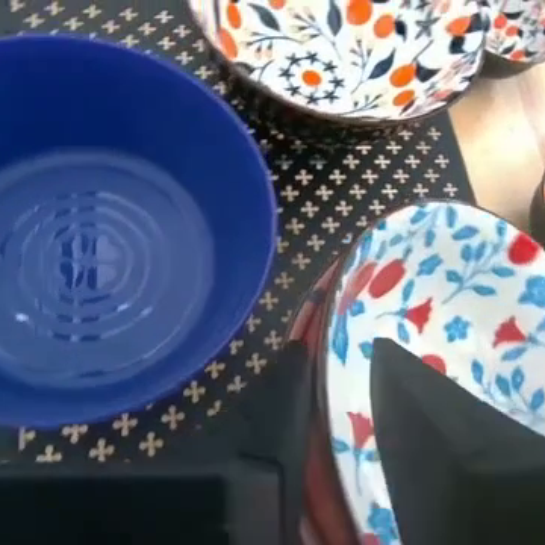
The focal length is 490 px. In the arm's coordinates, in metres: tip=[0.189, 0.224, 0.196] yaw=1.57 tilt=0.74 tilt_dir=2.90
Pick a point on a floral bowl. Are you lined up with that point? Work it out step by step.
Floral bowl: at (364, 62)
Where the gripper would land, going straight down: (240, 423)
Offset right in the image ≈ 0.037 m
Offset up in the image ≈ 0.156 m
Image right, in the arm's axes = (cos(yaw), sin(yaw)) = (cos(1.57), sin(1.57)) = (0.001, 1.000)
Image up, in the arm's axes = (-sin(yaw), cos(yaw)) = (-1.000, 0.001)
Move = offset right · image right + offset up · image up = 0.037 · (0.001, 1.000) + 0.156 · (-1.000, 0.001) = (-0.156, 0.037) m
Goal = tip + move = (0.189, 0.224) + (-0.156, 0.037) = (0.033, 0.261) m
Distance to move = √((-0.156)² + 0.037²) = 0.160 m
Lined up (within 0.02 m)? 0.160 ≥ 0.02, so no
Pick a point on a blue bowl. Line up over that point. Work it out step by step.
Blue bowl: at (47, 217)
Where the gripper would land, going straight down: (240, 423)
Offset right in the image ≈ -0.087 m
Offset up in the image ≈ 0.059 m
Image right, in the arm's axes = (cos(yaw), sin(yaw)) = (cos(1.57), sin(1.57)) = (0.001, 1.000)
Image up, in the arm's axes = (-sin(yaw), cos(yaw)) = (-1.000, 0.001)
Move = offset right · image right + offset up · image up = -0.087 · (0.001, 1.000) + 0.059 · (-1.000, 0.001) = (-0.059, -0.087) m
Goal = tip + move = (0.189, 0.224) + (-0.059, -0.087) = (0.130, 0.137) m
Distance to move = √((-0.059)² + (-0.087)²) = 0.105 m
Lined up before the move (within 0.02 m)? 0.105 ≥ 0.02, so no
